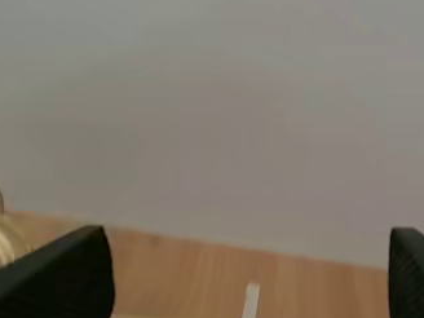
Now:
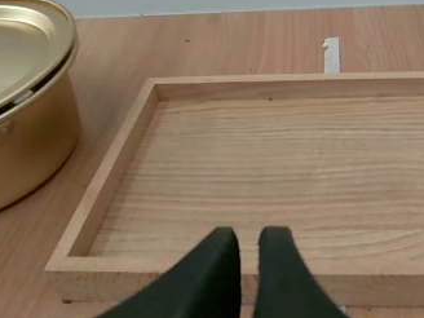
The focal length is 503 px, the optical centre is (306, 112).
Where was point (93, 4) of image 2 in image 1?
[46, 204]
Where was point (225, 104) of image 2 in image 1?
out of view
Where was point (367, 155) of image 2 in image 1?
out of view
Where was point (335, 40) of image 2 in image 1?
[256, 288]
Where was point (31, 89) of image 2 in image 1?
out of view
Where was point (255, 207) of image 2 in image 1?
out of view
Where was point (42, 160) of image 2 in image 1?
out of view
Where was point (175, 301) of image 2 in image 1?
on the gripper
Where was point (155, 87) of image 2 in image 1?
out of view
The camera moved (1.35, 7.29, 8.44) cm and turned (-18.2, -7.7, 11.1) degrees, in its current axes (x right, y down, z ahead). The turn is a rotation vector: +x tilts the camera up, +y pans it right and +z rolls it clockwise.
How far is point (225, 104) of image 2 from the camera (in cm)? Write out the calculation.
In image 1: out of view, so can't triangulate
Depth by eye ≈ 34.9 cm
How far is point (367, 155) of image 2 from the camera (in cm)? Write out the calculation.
In image 1: out of view, so can't triangulate
Depth by eye ≈ 30.0 cm
